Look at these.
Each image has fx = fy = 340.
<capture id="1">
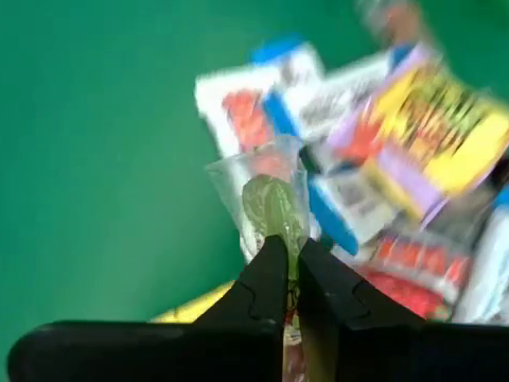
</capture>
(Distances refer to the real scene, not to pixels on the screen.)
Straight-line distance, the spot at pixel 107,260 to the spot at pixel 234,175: 10 cm.
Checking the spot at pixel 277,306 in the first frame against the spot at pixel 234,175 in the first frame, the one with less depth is the spot at pixel 277,306 in the first frame.
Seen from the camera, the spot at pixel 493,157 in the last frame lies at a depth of 18 cm.
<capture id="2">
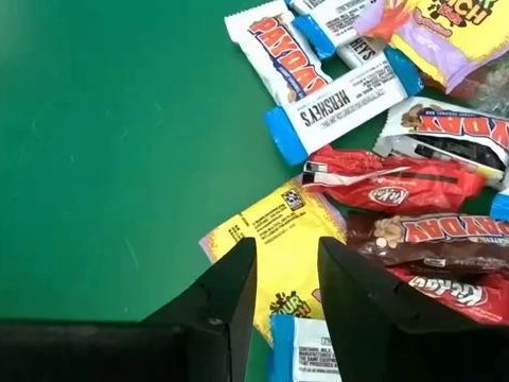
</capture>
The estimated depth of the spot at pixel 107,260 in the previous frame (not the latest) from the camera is 18 cm.
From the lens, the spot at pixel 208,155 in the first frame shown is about 19 cm away.
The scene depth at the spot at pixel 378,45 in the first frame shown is 21 cm.
